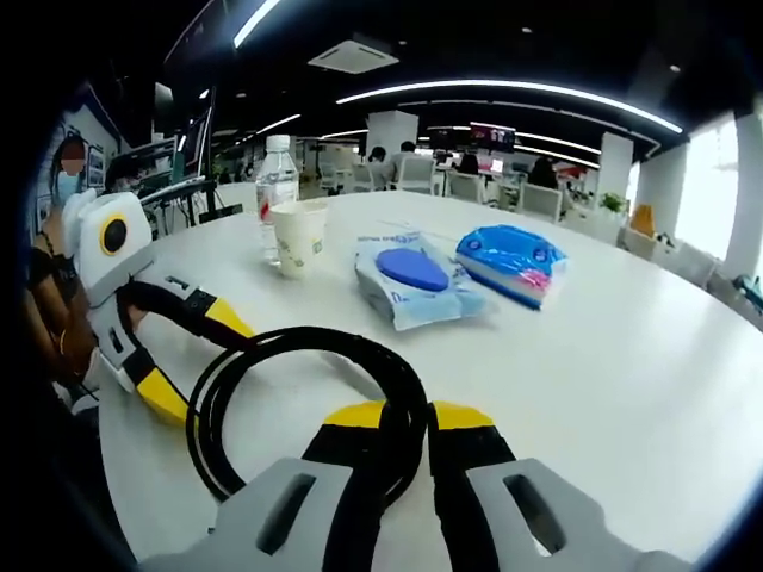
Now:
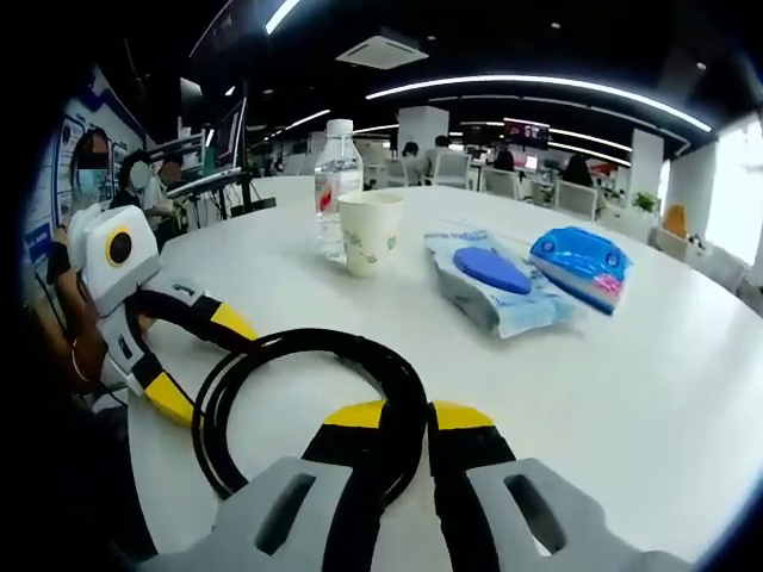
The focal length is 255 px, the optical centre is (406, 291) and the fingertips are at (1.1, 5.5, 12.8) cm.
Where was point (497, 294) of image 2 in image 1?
[401, 291]
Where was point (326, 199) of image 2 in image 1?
[264, 209]
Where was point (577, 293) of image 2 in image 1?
[501, 289]
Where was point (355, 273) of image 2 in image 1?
[287, 276]
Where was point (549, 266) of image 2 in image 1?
[473, 263]
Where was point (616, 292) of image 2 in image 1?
[542, 287]
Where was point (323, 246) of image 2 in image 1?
[264, 251]
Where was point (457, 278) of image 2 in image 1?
[368, 277]
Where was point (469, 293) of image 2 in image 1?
[376, 291]
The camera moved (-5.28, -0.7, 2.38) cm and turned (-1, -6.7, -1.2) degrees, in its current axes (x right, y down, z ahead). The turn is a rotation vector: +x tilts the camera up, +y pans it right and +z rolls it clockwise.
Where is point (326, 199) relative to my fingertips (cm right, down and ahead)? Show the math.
Match in image 1: (264, 209)
Lens distortion: too large to triangulate
Estimated depth ~ 27.0 cm
Right of the camera ~ -9.3 cm
Down from the camera ~ -10.6 cm
Offset = (right, down, depth) - fingertips = (-9.3, -10.6, 27.0) - (1.1, 5.5, 12.8) = (-10.4, -16.1, 14.2) cm
If I closed now, would that point be between the fingertips? no
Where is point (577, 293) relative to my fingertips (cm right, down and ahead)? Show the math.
Match in image 1: (501, 289)
Lens distortion: too large to triangulate
Estimated depth ~ 25.1 cm
Right of the camera ~ 20.1 cm
Down from the camera ~ 0.3 cm
Offset = (right, down, depth) - fingertips = (20.1, 0.3, 25.1) - (1.1, 5.5, 12.8) = (19.0, -5.2, 12.3) cm
If I closed now, would that point be between the fingertips? no
